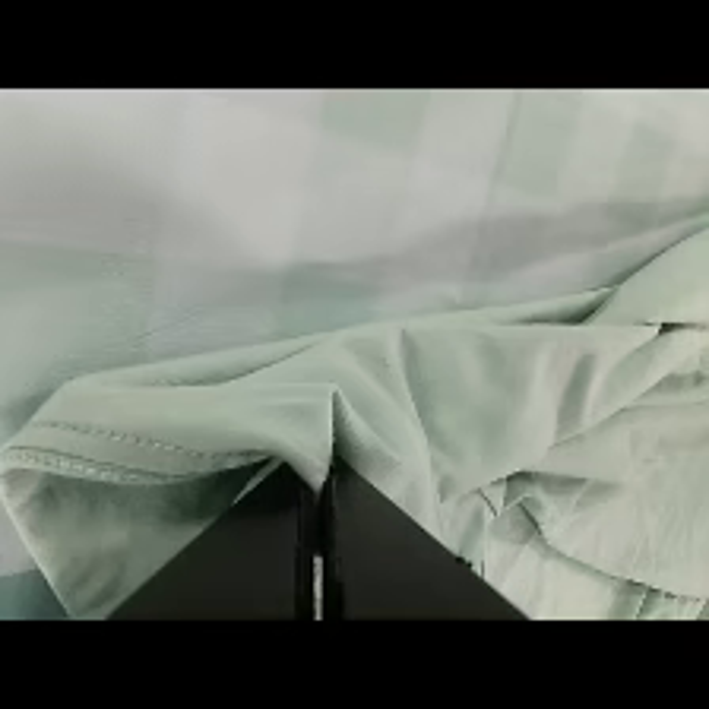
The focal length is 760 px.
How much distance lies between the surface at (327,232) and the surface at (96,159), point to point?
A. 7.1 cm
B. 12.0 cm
A. 7.1 cm
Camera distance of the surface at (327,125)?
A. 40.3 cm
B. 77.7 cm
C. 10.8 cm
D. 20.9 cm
D. 20.9 cm
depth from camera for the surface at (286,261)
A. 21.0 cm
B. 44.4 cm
A. 21.0 cm
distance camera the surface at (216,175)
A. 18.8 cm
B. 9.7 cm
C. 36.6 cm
A. 18.8 cm
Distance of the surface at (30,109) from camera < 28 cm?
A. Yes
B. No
A. Yes
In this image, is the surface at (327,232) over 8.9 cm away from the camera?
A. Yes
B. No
A. Yes
